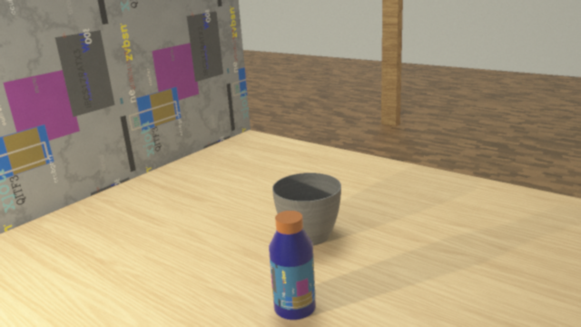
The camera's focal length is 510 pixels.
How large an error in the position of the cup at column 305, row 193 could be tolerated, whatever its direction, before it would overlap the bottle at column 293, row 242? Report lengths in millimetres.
91

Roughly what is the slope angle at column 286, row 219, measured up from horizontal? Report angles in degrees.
2

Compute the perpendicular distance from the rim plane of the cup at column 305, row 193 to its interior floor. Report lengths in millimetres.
76

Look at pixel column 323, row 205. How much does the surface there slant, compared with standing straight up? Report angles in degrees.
4

